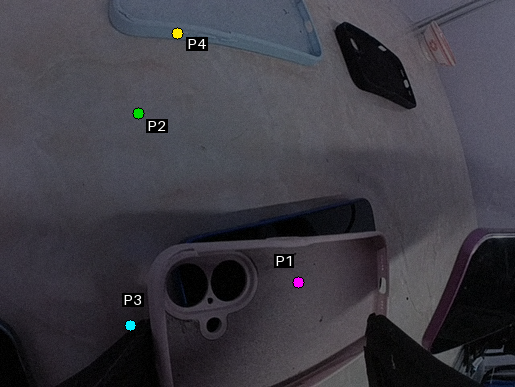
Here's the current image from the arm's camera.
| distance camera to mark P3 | 93 mm. |
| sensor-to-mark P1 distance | 128 mm. |
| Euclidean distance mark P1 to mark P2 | 105 mm. |
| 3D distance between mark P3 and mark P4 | 134 mm. |
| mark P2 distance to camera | 111 mm. |
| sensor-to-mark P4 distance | 123 mm. |
